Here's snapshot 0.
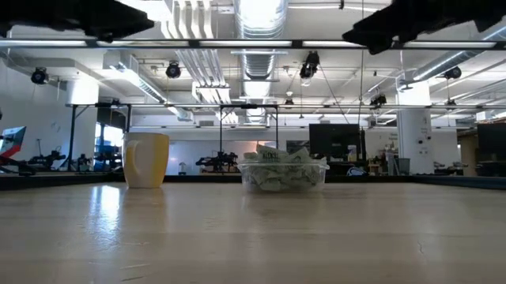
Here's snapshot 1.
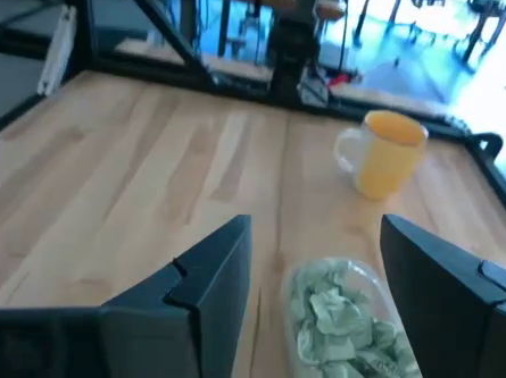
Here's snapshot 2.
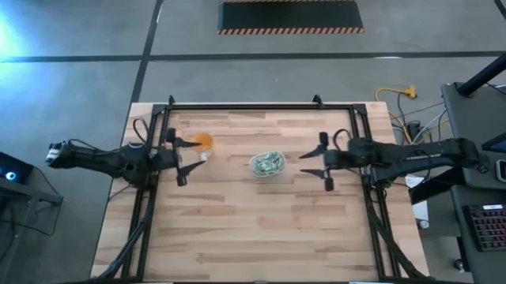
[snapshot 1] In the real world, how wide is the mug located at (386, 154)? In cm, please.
11.2

